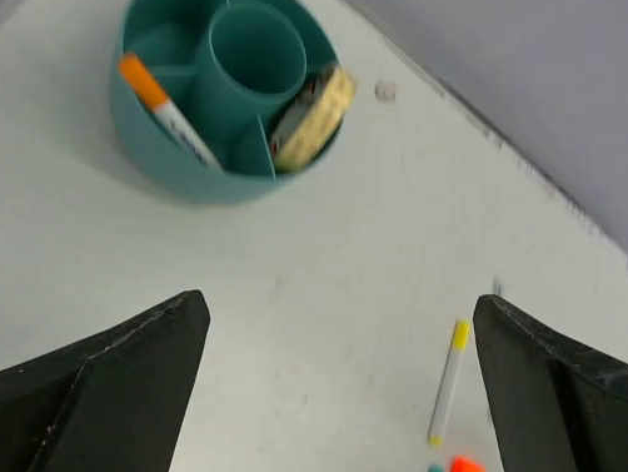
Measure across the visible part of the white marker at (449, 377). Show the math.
Physical size: about 12.1 cm
Opposite edges: (433, 444), (464, 322)
Size in the image = sqrt((464 - 433)^2 + (444 - 322)^2) = 126 px
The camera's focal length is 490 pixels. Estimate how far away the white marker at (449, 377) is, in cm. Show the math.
Depth = focal length * physical size / size in the image = 490 * 12.1 / 126 = 47.1 cm
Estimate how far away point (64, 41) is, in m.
0.346
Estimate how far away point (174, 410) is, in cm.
12.7
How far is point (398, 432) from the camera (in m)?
0.438
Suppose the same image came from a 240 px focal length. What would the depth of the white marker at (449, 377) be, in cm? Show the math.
Depth = focal length * physical size / size in the image = 240 * 12.1 / 126 = 23.0 cm
